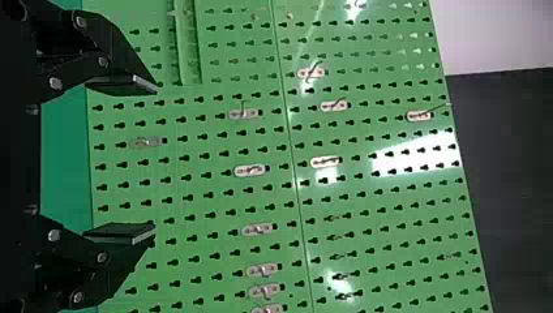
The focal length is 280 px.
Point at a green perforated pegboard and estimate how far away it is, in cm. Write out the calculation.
Pixel: (358, 194)
Edges: (91, 156), (459, 156)
Span in pixels = 459 − 91 = 368 px
Real span ≈ 97.5 cm
Depth = focal length × real span ÷ span in pixels = 280 × 97.5 ÷ 368 = 74.2 cm
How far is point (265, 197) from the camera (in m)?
0.711
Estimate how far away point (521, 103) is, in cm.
167.7
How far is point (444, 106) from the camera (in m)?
0.816
